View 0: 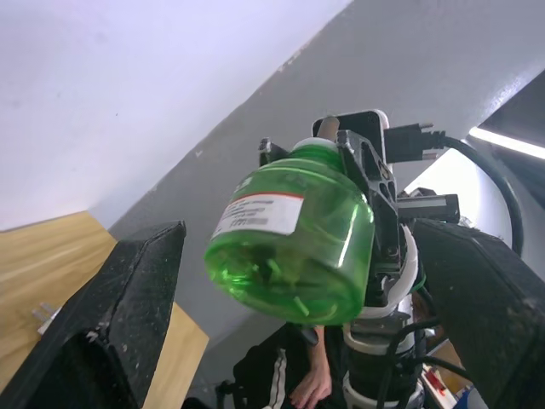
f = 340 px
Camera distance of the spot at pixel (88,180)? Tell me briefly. 45.2 centimeters from the camera.
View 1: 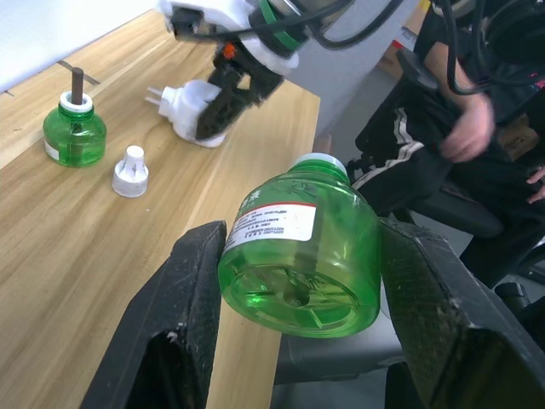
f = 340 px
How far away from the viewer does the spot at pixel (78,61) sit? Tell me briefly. Estimated at 35.7 centimeters.
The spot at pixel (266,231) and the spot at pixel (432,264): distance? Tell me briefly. Close to 3.8 centimeters.
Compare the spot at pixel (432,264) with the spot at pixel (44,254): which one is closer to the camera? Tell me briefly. The spot at pixel (432,264), I think.
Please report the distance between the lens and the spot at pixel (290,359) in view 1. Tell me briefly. I'd say 36.7 centimeters.
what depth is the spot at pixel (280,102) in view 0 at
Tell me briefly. I'd estimate 72.6 centimeters.
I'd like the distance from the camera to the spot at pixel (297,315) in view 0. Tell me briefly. Approximately 11.8 centimeters.
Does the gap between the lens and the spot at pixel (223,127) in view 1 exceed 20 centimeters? Yes.
